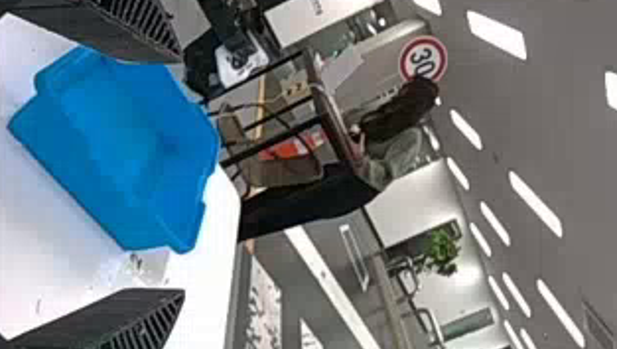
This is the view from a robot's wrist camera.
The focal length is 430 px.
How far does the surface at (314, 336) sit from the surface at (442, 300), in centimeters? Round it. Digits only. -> 478
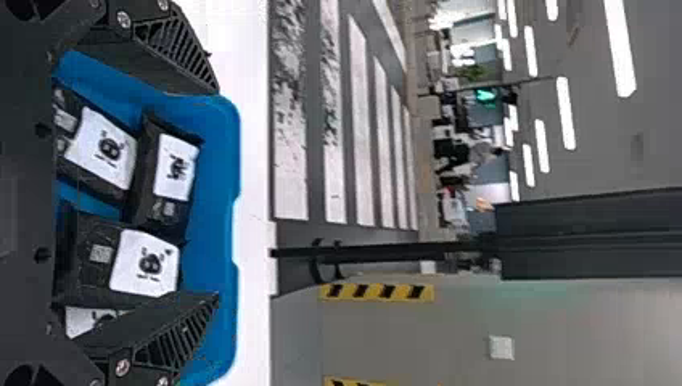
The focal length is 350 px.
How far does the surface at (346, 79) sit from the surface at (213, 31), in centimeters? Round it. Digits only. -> 299
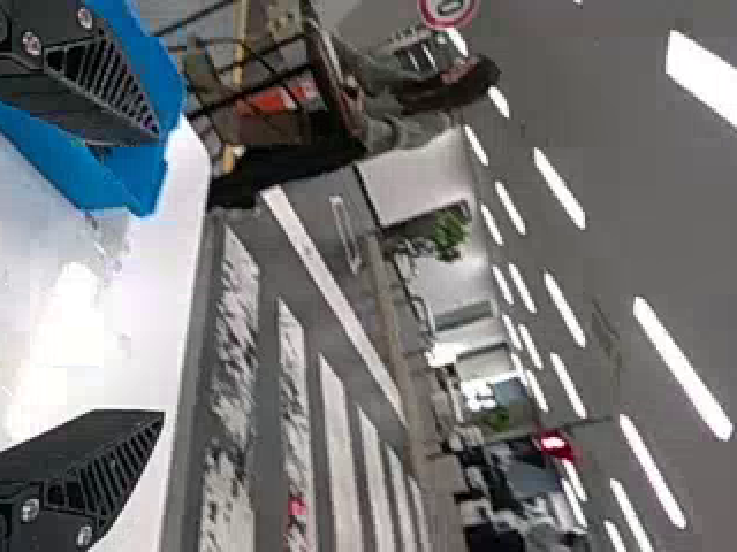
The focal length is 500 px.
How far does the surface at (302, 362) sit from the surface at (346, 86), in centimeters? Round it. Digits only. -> 208
